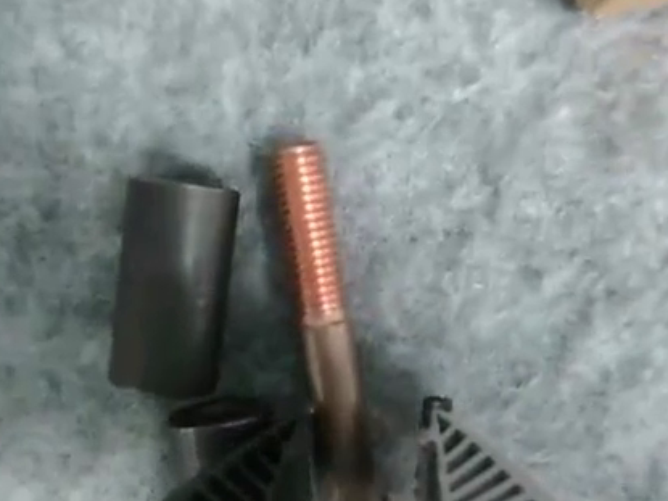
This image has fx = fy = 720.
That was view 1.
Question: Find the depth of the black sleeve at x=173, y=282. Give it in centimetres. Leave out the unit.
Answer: 11.4

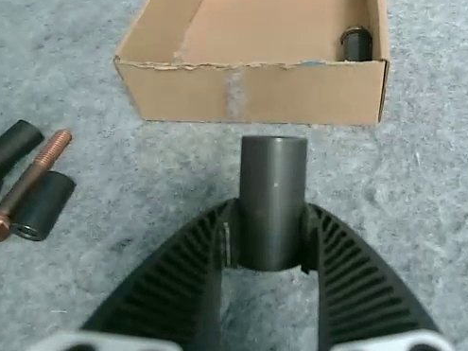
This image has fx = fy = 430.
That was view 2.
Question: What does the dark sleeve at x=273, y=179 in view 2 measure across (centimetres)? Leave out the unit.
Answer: 1.7

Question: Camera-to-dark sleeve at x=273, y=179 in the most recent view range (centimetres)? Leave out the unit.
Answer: 10.6

